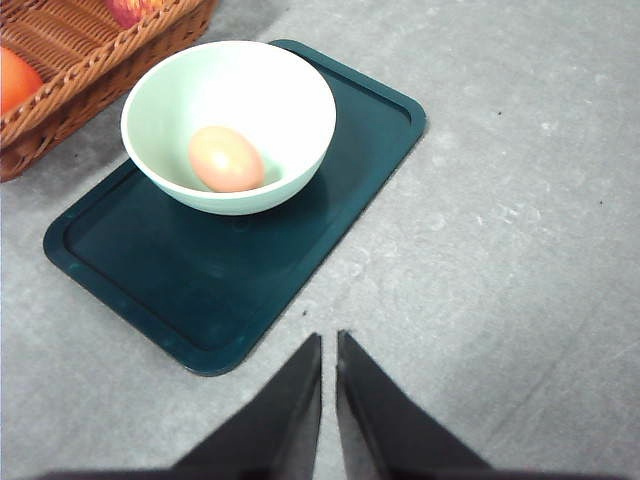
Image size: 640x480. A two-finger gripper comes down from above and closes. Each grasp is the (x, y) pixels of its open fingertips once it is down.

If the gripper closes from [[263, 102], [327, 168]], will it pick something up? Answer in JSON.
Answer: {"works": false, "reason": "too_narrow"}

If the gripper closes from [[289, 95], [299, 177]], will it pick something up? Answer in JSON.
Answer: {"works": false, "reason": "too_narrow"}

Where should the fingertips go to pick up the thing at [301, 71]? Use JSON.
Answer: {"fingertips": [[241, 142], [345, 125]]}

